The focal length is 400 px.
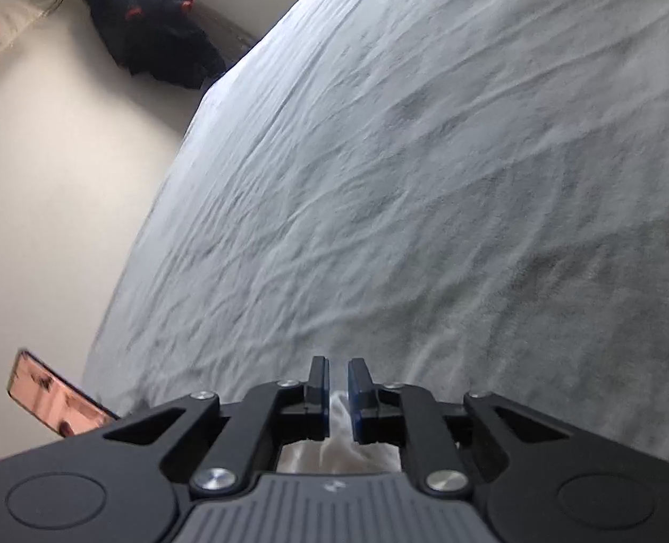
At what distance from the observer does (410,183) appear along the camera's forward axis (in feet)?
0.744

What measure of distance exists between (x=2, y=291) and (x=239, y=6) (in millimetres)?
2154

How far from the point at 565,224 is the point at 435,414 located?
9.7 centimetres

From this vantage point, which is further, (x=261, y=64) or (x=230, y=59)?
(x=230, y=59)

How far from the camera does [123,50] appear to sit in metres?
1.913

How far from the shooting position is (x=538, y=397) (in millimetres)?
115

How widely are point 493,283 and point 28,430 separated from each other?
6.133 ft

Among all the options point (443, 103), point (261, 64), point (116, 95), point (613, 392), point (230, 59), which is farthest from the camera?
point (230, 59)

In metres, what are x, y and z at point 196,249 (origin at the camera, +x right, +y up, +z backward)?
(-0.197, 0.031, -0.544)

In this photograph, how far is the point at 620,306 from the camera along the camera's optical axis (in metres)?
0.104

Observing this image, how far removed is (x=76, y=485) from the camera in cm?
4.5

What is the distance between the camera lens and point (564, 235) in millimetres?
133

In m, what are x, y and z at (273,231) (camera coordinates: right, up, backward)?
(-0.055, 0.036, -0.351)

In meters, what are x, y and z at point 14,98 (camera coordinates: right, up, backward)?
(-1.779, 0.965, -1.497)

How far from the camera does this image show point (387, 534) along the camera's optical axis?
0.143ft

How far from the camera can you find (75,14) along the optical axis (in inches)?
72.47

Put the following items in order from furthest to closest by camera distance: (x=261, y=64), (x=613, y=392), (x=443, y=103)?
(x=261, y=64) → (x=443, y=103) → (x=613, y=392)

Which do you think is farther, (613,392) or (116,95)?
(116,95)

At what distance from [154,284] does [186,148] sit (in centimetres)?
81.8

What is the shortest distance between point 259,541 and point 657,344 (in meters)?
0.118

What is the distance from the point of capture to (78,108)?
178.8 centimetres

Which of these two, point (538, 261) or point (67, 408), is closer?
point (538, 261)

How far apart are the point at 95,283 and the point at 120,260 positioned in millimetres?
182
